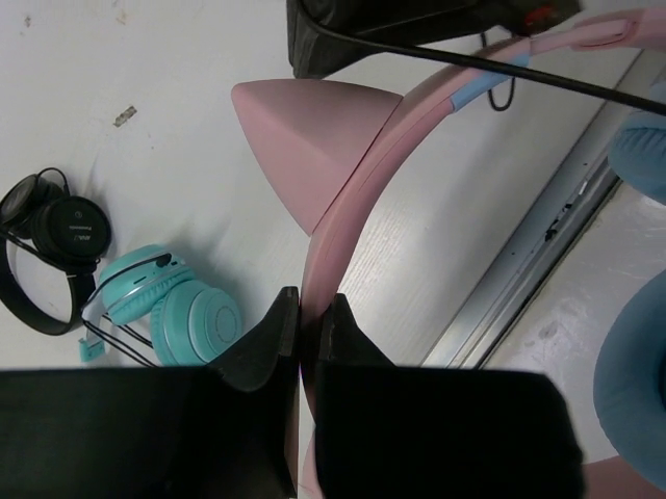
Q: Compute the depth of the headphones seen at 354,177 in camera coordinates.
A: 11.6 centimeters
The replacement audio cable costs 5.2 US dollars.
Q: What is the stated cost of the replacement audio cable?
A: 5.2 US dollars
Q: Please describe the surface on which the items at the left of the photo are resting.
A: The items are resting on a flat, whitish surface with some marks on it.
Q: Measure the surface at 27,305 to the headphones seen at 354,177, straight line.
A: 51.9 centimeters
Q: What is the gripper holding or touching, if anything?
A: A pink headband with a pointed, ear-like attachment
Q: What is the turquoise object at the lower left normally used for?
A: Listening to audio
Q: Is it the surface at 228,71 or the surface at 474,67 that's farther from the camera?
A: the surface at 228,71
